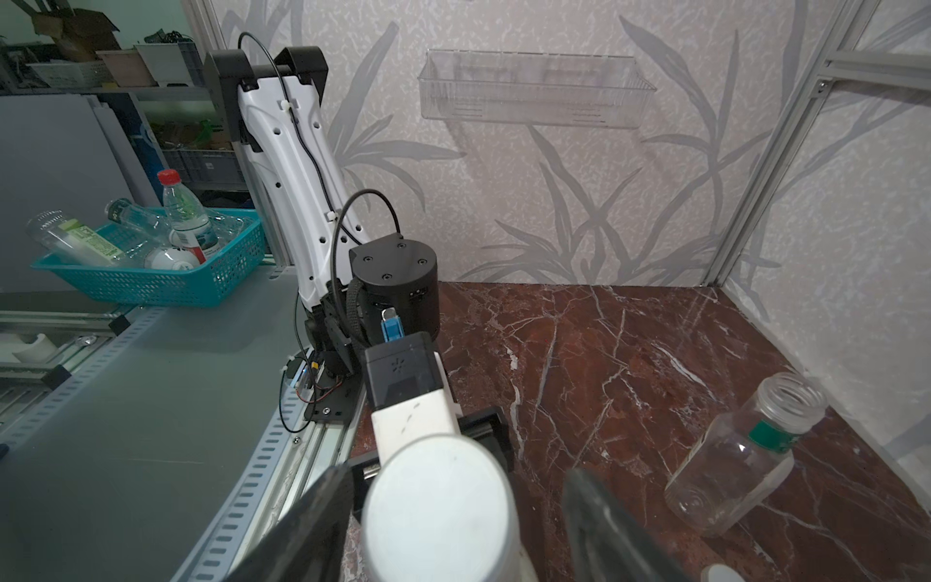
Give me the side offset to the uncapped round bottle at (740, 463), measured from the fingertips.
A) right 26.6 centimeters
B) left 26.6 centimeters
A) right 26.6 centimeters
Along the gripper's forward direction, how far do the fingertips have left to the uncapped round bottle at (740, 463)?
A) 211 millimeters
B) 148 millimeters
B) 148 millimeters
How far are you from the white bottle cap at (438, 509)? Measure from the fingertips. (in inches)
0.6 inches
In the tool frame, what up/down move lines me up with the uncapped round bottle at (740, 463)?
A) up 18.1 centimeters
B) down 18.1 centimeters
B) down 18.1 centimeters
